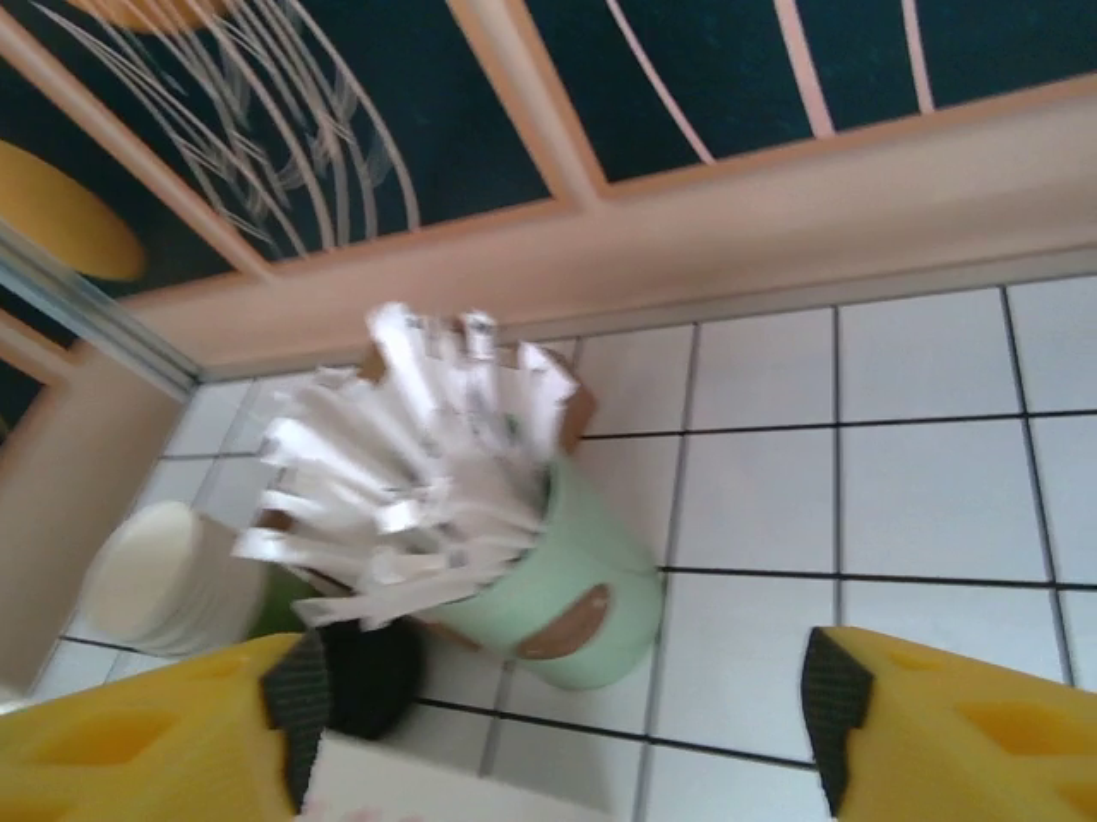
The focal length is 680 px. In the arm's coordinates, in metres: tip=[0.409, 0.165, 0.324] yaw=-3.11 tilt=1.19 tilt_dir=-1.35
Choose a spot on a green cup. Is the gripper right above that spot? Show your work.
Green cup: pixel (576, 612)
Spot straight below the gripper: below the picture
Gap right in the picture ~ -0.086 m
Gap up in the picture ~ 0.104 m
Picture right, in the arm's axes = (cos(yaw), sin(yaw)) = (cos(-3.11), sin(-3.11)) = (-1.000, -0.032)
Picture up, in the arm's axes = (-sin(yaw), cos(yaw)) = (0.032, -1.000)
Move = gap right * picture right + gap up * picture up = -0.086 * (-1.000, -0.032) + 0.104 * (0.032, -1.000) = (0.089, -0.101) m
Goal = tip + move = (0.409, 0.165) + (0.089, -0.101) = (0.498, 0.064) m
Distance to move = sqrt(0.089**2 + (-0.101)**2) = 0.135 m
Lined up (within 0.02 m)? 0.135 >= 0.02, so no
